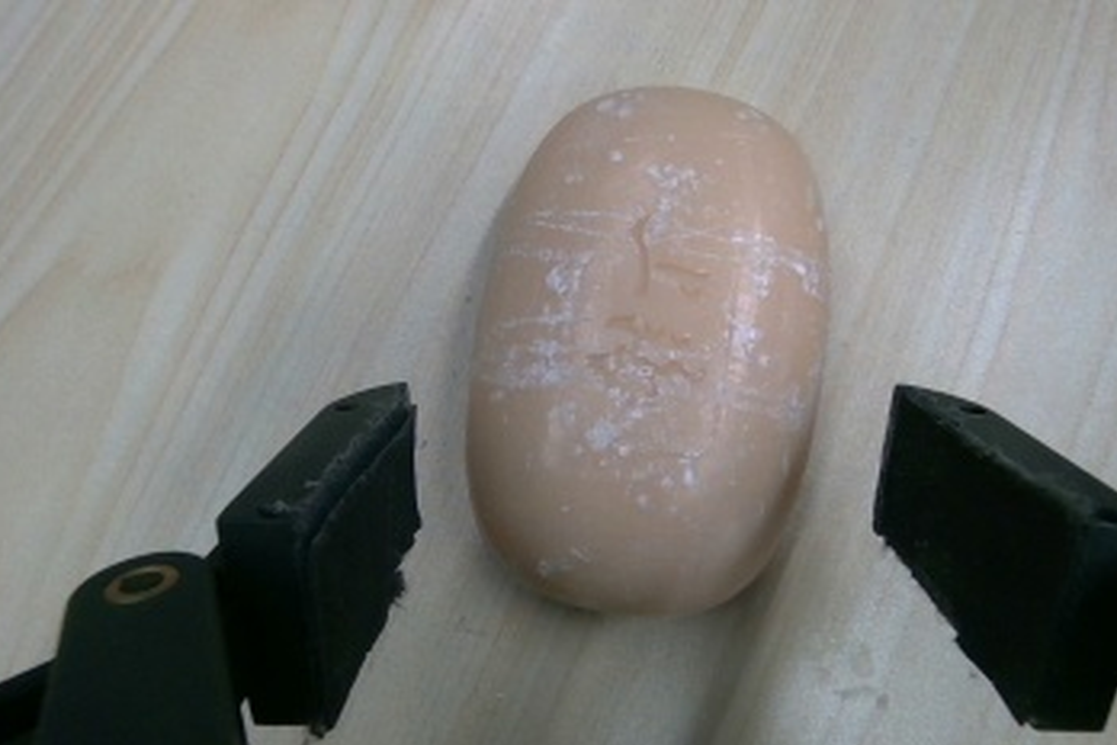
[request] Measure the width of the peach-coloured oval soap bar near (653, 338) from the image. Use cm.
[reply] ~5.6 cm
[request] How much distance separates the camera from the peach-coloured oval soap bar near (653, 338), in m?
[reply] ~0.109 m
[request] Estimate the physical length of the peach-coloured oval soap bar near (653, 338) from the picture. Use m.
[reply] ~0.091 m
